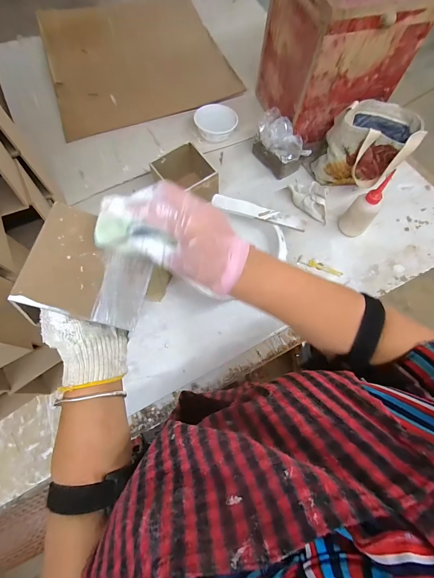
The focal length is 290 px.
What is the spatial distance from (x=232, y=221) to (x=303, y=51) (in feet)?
1.254

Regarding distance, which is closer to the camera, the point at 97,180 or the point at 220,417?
the point at 220,417

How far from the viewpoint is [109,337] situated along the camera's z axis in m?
0.292

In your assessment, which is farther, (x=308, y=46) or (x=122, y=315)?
(x=308, y=46)

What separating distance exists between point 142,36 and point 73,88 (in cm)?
33.6

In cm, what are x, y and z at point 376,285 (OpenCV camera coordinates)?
(34.8, -0.8, 62.4)

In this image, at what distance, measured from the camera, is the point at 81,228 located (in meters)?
0.291

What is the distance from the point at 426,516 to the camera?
0.417ft

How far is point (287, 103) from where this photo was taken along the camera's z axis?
72.1cm

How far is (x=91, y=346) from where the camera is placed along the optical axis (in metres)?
0.276

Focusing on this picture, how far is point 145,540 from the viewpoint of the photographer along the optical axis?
0.162 metres

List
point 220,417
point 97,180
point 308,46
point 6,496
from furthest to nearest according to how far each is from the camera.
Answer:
point 97,180 > point 308,46 > point 6,496 > point 220,417

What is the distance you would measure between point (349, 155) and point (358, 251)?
0.726ft

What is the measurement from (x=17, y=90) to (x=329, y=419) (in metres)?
1.191

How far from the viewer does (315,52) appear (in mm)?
563

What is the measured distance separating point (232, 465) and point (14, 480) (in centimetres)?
54.2

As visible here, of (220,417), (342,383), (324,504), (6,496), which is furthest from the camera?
(6,496)

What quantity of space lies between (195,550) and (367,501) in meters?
0.089

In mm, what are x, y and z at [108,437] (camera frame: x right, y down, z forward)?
(-103, 141, 271)

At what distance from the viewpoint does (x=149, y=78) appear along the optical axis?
890mm

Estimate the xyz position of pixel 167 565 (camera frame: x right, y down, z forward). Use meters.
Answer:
(-0.025, 0.136, 0.141)

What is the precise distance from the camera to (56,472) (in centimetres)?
26.2

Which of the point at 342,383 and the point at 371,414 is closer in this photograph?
the point at 371,414
